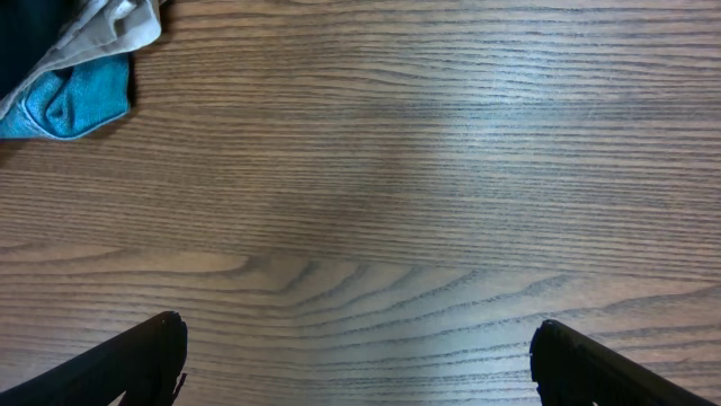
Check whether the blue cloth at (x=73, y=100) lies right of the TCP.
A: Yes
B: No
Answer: B
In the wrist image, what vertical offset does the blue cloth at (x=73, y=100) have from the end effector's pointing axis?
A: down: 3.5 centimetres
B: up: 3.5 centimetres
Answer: B
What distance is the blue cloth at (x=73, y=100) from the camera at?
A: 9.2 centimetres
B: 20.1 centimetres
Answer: B
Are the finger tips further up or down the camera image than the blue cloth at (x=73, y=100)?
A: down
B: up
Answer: A
